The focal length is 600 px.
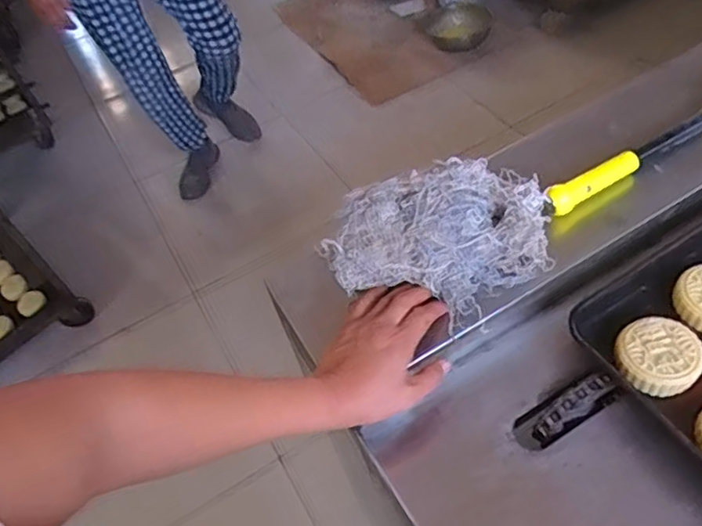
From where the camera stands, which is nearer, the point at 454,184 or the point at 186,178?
the point at 454,184

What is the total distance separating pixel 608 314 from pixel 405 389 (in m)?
0.23

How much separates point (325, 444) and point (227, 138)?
4.246 ft

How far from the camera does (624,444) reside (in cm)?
53.5

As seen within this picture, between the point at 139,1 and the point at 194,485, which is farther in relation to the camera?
the point at 139,1

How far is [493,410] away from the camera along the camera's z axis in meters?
0.57

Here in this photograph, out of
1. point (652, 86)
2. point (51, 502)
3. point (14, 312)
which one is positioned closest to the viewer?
point (51, 502)

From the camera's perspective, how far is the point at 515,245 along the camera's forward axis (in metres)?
0.59

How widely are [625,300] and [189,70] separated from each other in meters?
2.18

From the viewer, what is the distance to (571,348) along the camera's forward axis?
1.968ft

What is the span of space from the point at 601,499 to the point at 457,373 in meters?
0.17

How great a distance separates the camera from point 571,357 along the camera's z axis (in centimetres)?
59.3

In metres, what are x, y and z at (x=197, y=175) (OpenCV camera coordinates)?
(-0.529, -0.302, 2.080)

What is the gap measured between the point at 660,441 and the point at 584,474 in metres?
0.08

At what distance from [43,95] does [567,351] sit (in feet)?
6.87

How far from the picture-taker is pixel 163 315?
1.73m

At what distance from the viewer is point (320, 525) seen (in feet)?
4.32

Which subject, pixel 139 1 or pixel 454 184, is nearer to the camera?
pixel 454 184

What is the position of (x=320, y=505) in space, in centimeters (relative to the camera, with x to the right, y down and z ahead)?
(-6.9, 53.9, 133.8)

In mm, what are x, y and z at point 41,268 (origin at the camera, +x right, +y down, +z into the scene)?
(-778, 15, 1512)

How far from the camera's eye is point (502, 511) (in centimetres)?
51.0

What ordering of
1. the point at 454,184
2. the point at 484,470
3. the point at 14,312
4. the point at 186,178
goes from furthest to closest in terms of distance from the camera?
1. the point at 186,178
2. the point at 14,312
3. the point at 454,184
4. the point at 484,470

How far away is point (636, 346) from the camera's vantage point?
546mm
